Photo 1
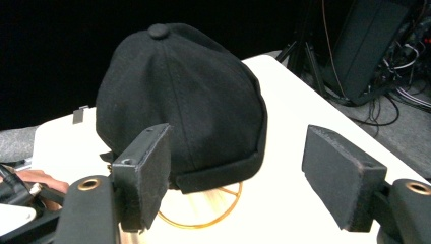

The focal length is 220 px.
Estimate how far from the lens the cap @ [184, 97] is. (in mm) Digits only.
178
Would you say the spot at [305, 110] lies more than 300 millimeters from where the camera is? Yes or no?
Yes
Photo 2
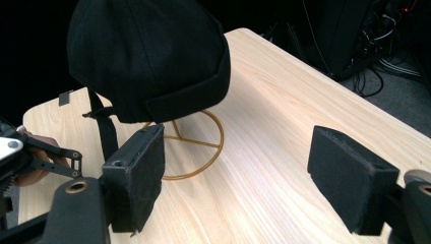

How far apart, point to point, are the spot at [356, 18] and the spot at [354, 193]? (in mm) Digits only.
1324
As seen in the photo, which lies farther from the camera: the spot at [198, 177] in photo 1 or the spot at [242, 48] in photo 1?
spot at [242, 48] in photo 1
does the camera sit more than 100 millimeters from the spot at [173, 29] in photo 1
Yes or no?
Yes
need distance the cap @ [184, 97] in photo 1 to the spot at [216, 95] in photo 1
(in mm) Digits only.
26
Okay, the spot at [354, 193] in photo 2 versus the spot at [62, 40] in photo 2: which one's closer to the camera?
spot at [354, 193] in photo 2
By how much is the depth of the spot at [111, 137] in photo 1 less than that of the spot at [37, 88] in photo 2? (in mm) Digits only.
838
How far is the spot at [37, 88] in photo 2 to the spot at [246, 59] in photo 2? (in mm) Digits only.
1037
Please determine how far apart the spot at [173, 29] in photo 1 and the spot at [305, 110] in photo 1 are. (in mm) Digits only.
366
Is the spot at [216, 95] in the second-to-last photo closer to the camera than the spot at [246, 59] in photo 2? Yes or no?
Yes
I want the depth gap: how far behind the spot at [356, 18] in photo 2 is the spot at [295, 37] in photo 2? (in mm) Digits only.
284
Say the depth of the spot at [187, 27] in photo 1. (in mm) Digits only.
216
